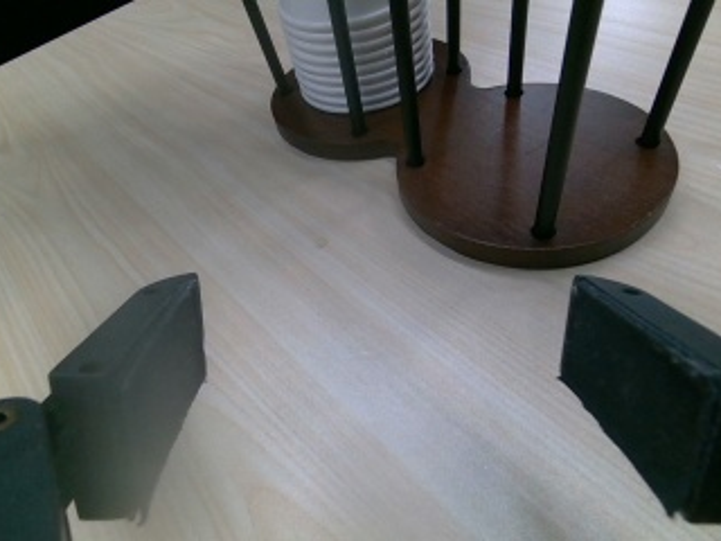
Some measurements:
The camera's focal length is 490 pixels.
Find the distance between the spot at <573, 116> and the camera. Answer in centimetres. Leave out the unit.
13.4
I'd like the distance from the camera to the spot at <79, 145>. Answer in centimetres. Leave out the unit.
29.6
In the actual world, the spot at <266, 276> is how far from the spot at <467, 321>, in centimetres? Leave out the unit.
8.1
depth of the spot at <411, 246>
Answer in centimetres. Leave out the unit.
19.5
